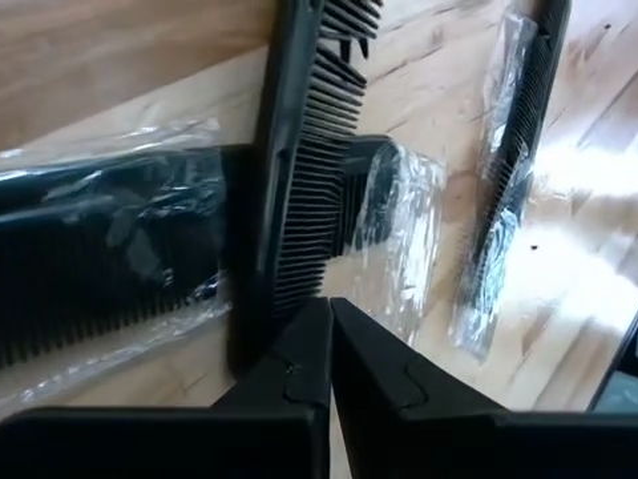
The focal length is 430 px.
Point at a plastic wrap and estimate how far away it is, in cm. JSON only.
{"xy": [120, 194], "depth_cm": 7.3}
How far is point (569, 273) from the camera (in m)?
0.24
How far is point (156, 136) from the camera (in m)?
0.07
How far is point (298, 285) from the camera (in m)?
0.10
